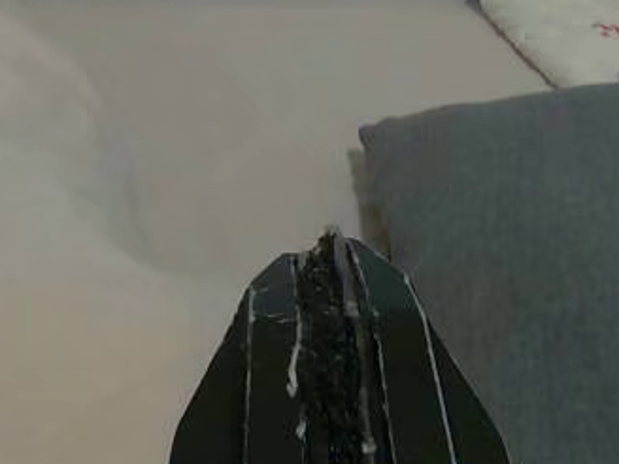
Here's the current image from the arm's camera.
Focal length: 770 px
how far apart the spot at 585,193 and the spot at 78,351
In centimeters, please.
~28.1 centimeters.

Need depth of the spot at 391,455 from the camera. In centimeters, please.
~7.3 centimeters.

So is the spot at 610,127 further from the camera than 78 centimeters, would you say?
No.

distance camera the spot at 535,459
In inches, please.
~12.4 inches.

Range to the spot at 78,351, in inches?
~8.6 inches.

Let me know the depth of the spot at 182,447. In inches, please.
~2.9 inches.

